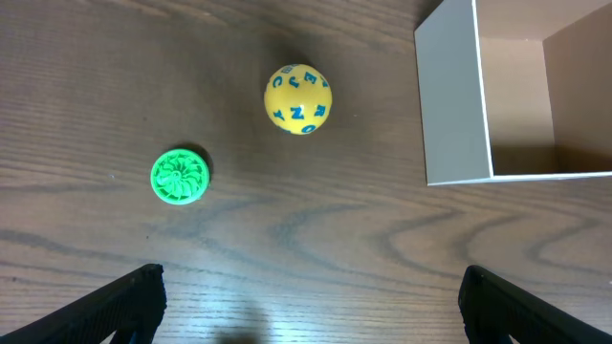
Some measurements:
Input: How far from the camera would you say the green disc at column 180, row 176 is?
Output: About 28.5 cm.
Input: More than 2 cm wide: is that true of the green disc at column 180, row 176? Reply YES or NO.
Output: YES.
